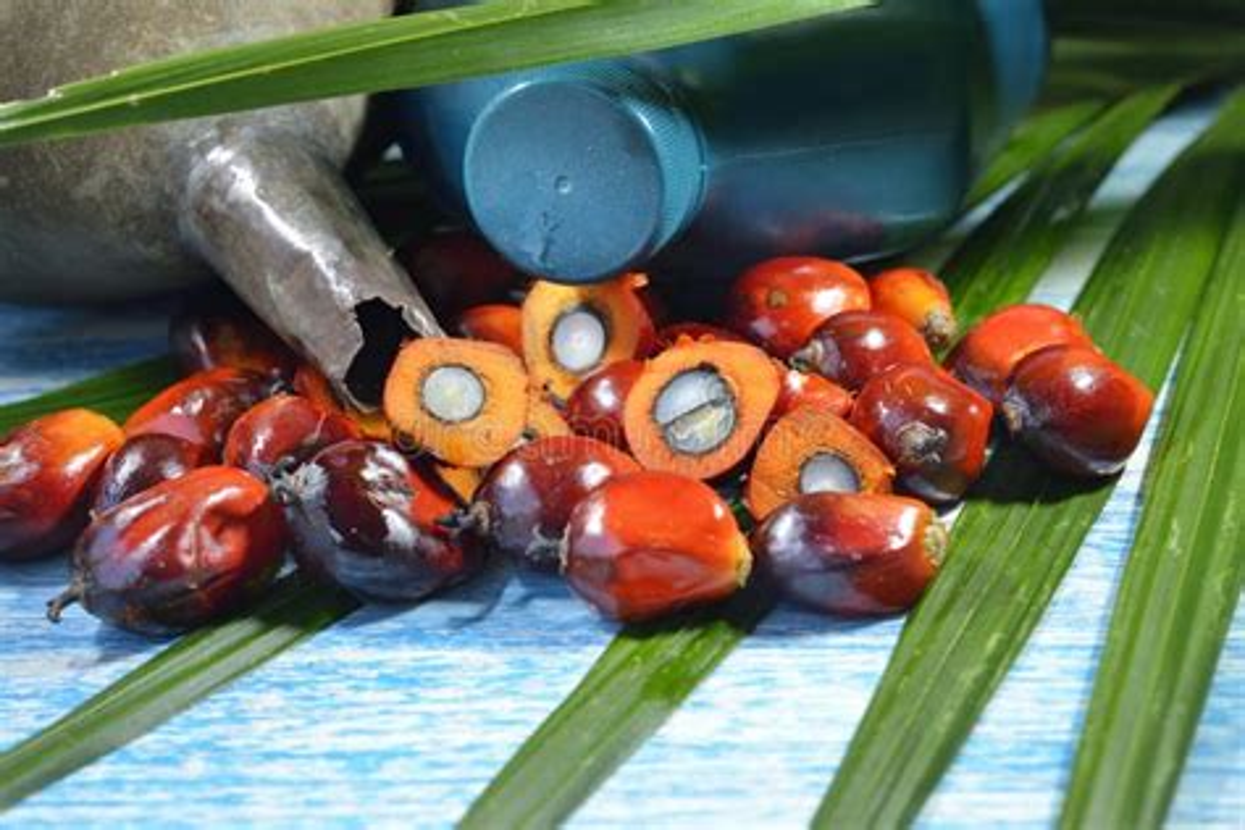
Query: what is distance between the dark purple palm fruit at (374,524) and the red palm fruit at (179,552)
Roughly is fine. Say it as you would aloud.
Result: Thirty-three millimetres
Query: What distance separates the teal bottle cap at (584,172) from the camera? Roughly is fine. Say it as you would aloud.
Result: Six hundred twenty-eight millimetres
Query: What distance separates the red palm fruit at (179,552) from the camera? Roughly is fine. Say it as you would aloud.
Result: Five hundred sixty-nine millimetres
Query: what is distance between the cut palm fruit at (699,408) and the teal bottle cap at (584,172)
Roughly is fine. Say it as you would aloud.
Result: Fifty-two millimetres
